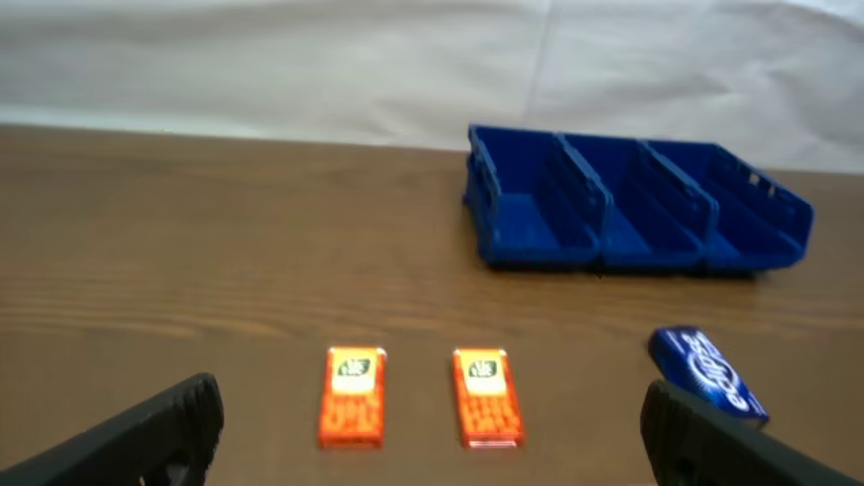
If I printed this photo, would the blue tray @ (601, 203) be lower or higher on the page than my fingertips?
higher

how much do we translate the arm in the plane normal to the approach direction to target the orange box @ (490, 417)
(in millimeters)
33mm to the right, then 138mm down

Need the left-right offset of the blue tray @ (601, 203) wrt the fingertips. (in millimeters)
135mm to the right

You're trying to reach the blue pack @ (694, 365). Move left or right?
right

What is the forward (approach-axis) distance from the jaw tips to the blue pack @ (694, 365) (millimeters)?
roughly 171mm

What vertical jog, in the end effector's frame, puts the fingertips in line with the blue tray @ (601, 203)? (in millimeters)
62mm down

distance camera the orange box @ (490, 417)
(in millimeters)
roughly 265mm

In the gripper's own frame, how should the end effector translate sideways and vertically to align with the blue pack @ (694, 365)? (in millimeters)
176mm to the right, then 133mm down

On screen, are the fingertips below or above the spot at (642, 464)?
above

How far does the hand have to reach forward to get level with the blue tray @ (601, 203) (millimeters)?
roughly 289mm

